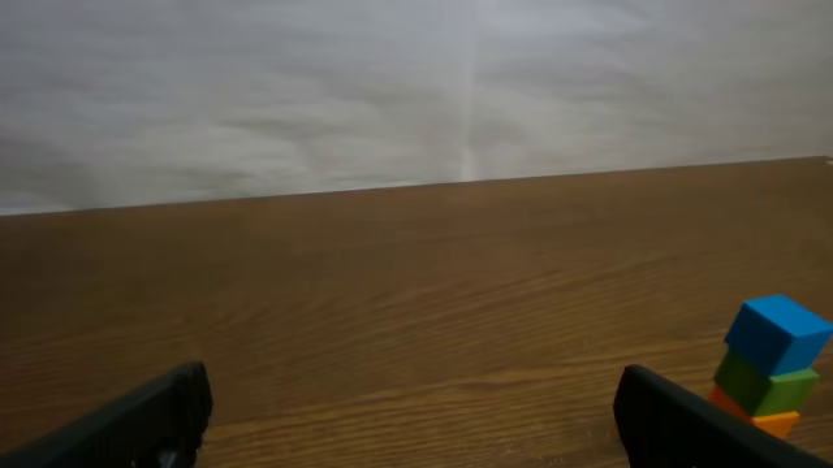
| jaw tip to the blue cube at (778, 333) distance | 0.212m. |
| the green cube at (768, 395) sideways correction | Right by 0.179m. |
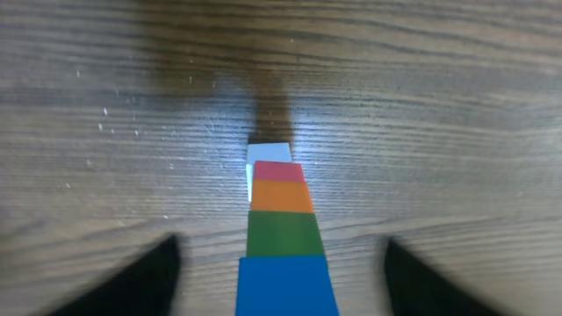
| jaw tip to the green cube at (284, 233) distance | 0.010m. |
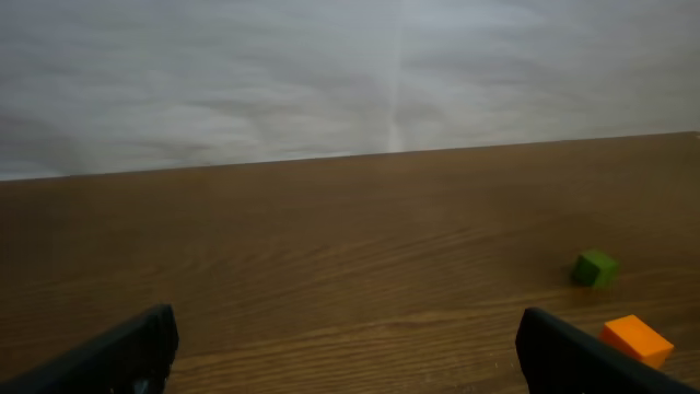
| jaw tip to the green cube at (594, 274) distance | 0.376m. |
